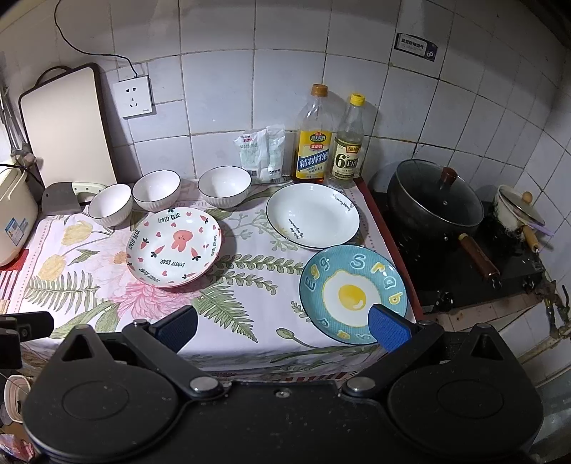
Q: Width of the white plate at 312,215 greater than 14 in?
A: no
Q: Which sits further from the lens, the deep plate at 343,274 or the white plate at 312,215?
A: Of the white plate at 312,215 and the deep plate at 343,274, the one farther from the camera is the white plate.
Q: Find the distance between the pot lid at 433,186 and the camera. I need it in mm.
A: The pot lid at 433,186 lies at roughly 549 mm from the camera.
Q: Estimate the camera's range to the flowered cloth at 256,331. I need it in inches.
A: In this image, the depth of the flowered cloth at 256,331 is roughly 16.4 in.
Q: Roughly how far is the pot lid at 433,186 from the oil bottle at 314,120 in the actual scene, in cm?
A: In the real scene, the pot lid at 433,186 and the oil bottle at 314,120 are separated by 31.8 cm, point to point.
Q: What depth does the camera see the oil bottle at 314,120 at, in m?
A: Measured from the camera, the oil bottle at 314,120 is 0.527 m away.
